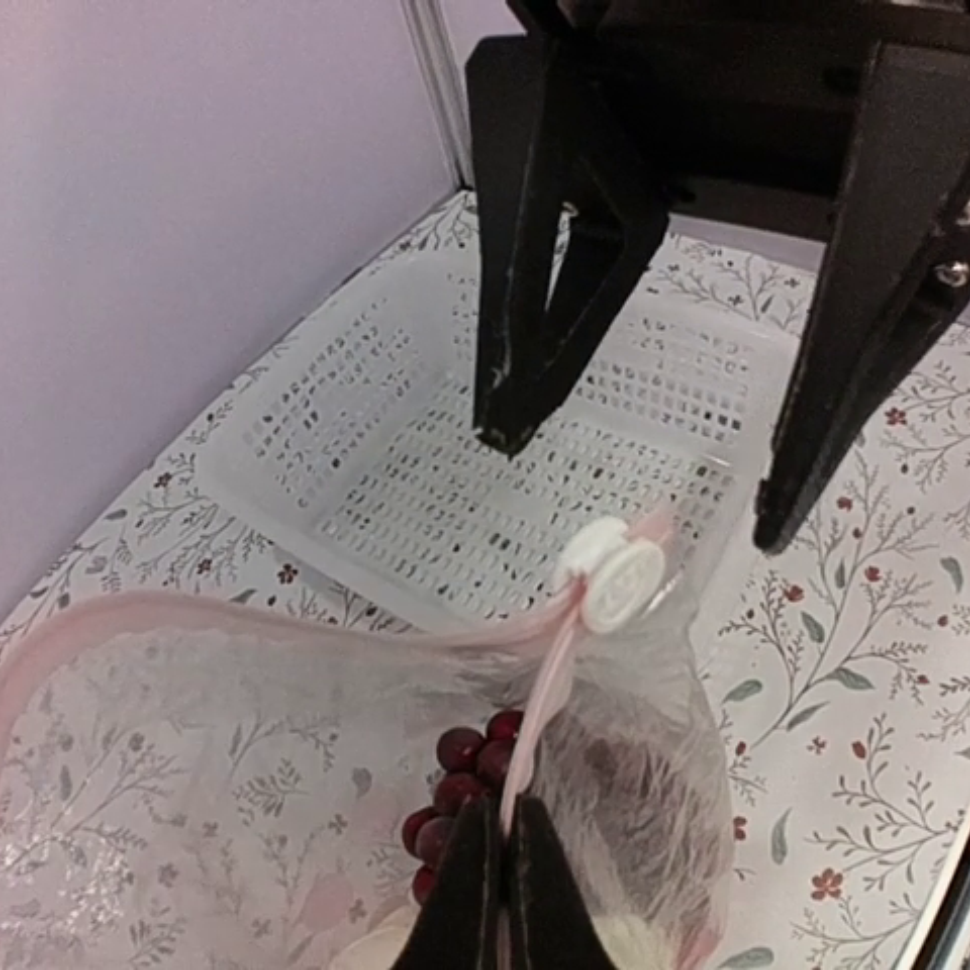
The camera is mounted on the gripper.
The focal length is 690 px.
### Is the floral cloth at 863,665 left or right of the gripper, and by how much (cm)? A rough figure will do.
22 cm right

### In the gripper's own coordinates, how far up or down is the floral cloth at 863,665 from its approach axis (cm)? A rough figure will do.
17 cm down

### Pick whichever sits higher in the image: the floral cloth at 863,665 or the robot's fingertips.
the floral cloth at 863,665

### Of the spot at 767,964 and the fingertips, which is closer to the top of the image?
the fingertips

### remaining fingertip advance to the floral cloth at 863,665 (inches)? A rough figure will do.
roughly 9 in

